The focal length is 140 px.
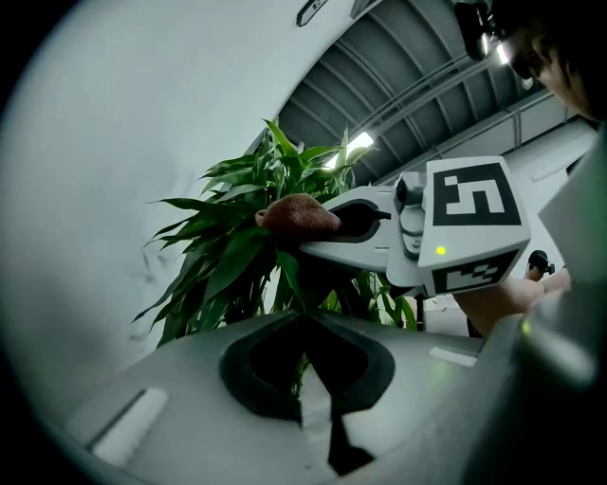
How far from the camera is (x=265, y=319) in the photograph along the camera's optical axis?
83 millimetres

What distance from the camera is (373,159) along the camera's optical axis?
1.907m

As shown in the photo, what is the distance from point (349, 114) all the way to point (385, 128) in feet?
1.621

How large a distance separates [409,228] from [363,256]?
4.3 centimetres

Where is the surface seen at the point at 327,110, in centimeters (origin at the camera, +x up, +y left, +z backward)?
(161.1, -30.8, -139.0)

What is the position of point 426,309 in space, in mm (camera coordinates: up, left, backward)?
(-1081, -1938, -1705)

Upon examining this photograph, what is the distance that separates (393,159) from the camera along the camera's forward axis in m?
1.809

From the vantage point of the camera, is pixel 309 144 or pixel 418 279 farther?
pixel 309 144

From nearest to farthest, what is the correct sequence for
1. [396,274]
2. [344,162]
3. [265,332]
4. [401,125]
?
[265,332]
[396,274]
[344,162]
[401,125]

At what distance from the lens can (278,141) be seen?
0.265 metres

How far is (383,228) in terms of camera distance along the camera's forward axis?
0.119 meters

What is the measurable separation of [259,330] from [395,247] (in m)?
0.113

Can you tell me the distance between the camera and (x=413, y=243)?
88 mm

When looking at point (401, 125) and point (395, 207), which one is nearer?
point (395, 207)

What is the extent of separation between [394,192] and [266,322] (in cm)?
15.6

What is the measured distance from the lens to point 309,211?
13.9cm

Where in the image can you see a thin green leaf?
(287, 272)

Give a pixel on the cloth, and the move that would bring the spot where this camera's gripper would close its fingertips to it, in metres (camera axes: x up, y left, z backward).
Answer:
[297,215], offset (0.077, 0.013, -0.024)

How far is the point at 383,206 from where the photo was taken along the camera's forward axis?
12.9 cm
